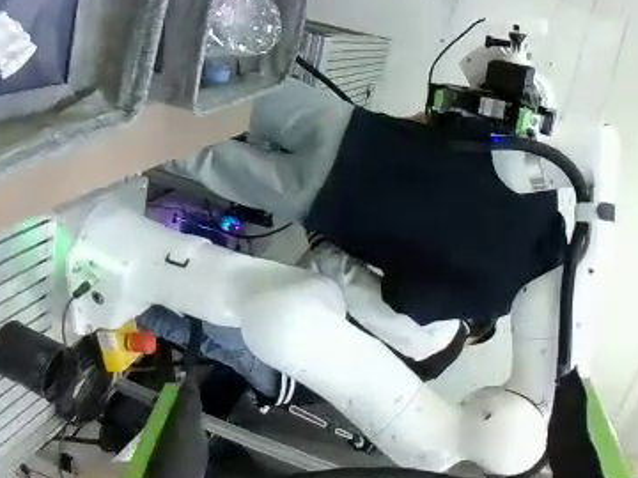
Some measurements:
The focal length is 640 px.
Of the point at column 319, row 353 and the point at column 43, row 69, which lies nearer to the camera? The point at column 43, row 69
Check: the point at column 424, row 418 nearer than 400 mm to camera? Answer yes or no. No
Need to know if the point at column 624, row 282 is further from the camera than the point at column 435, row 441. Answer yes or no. Yes
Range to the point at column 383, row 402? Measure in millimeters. Around 820 mm
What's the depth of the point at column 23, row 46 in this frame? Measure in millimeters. Around 445 mm
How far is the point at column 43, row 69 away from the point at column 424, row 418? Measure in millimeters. Around 625 mm
